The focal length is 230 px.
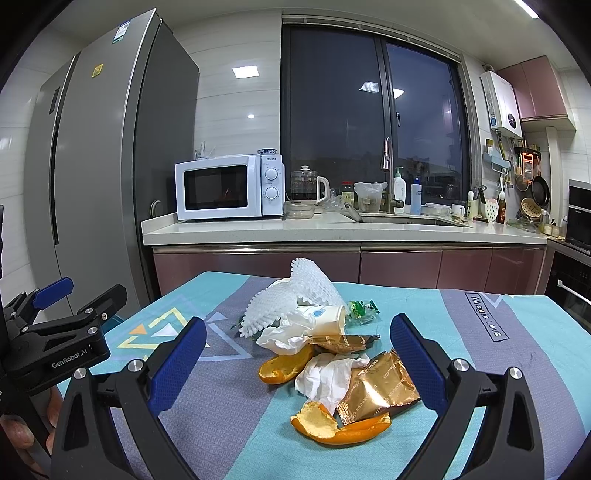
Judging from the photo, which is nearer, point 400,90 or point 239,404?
point 239,404

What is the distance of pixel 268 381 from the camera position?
204 millimetres

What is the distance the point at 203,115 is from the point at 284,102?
483mm

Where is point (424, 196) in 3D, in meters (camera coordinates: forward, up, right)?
(1.415, 0.418, 0.924)

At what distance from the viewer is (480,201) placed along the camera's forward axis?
1233mm

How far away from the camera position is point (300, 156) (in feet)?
4.14

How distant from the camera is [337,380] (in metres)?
0.20

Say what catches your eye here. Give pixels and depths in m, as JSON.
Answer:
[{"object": "small green wrapper", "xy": [360, 308], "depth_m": 0.348}, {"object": "counter", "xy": [332, 229], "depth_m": 0.685}, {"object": "tipped paper cup", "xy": [329, 319], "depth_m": 0.246}]

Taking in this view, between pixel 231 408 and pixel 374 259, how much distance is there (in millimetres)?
635

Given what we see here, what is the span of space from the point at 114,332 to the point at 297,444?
0.33 metres

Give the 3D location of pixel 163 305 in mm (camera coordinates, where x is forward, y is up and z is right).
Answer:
(372, -98, -256)

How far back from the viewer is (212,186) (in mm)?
832

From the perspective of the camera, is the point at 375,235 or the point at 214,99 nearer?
the point at 375,235

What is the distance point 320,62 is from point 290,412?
5.496ft

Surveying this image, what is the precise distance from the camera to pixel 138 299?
25.26 inches

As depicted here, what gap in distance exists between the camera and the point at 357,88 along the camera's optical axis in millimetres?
1137

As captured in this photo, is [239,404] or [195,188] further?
[195,188]

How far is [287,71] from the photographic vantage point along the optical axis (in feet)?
3.54
